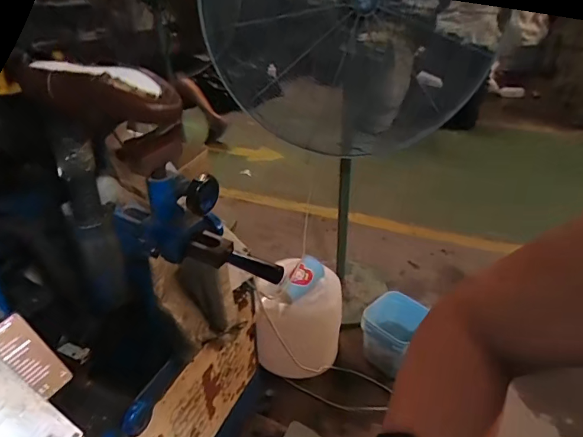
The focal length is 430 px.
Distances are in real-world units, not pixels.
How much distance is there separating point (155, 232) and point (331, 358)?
1.04 metres

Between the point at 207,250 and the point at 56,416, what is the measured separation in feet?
1.13

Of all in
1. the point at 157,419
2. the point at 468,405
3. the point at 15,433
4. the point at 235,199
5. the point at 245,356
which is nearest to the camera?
the point at 468,405

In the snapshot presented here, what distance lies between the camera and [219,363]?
0.99 meters

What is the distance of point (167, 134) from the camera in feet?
1.75

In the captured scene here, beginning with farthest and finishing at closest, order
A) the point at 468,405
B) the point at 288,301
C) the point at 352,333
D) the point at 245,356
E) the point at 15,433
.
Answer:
the point at 352,333
the point at 288,301
the point at 245,356
the point at 15,433
the point at 468,405

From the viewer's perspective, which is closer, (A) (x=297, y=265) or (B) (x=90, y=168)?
(B) (x=90, y=168)

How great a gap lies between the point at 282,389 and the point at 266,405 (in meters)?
0.10

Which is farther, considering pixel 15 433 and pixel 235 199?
pixel 235 199

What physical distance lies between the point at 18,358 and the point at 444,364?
2.226ft

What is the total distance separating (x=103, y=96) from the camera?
1.713 feet

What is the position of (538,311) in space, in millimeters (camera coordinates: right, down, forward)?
(206, 78, 356)

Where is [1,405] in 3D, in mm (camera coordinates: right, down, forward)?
(-419, 271, 616)

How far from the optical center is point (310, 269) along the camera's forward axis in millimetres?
1381

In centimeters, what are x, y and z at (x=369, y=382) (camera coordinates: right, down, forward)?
(27.6, 58.0, 150.1)

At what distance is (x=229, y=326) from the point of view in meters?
0.92

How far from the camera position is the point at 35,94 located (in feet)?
1.91

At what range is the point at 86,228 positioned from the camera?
693 millimetres

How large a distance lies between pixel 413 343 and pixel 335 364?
122.8 centimetres

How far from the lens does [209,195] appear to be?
0.59 meters

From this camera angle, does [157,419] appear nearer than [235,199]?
Yes

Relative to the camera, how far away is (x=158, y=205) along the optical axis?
59.5 cm

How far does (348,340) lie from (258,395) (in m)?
0.49
